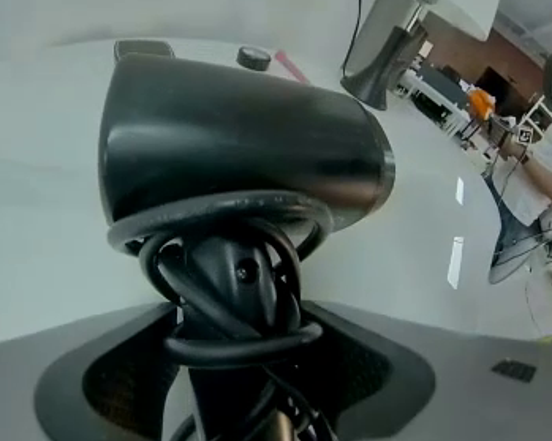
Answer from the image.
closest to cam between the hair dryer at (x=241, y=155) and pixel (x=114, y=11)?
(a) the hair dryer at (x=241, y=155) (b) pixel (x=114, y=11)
(a)
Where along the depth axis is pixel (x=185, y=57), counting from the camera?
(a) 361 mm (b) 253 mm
(b)
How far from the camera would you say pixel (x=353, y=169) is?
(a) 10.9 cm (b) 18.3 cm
(a)
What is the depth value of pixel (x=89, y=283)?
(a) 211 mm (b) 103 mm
(b)
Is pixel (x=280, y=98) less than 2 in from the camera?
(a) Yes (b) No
(b)
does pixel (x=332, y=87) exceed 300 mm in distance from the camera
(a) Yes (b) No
(a)
